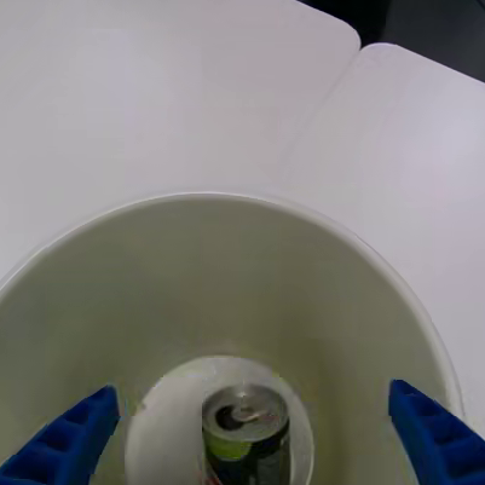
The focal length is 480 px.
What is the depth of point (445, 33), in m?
1.759
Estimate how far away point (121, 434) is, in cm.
37.9
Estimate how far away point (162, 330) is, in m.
0.324
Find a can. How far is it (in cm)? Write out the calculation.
Location: (247, 443)
Endpoints: (205, 478), (289, 474)
Apparent span = √((289 - 205)² + (478 - 474)²) = 84 px
True span ≈ 5.2 cm
Distance from the camera = focal length · true span / apparent span = 480 · 5.2 / 84 = 29.7 cm
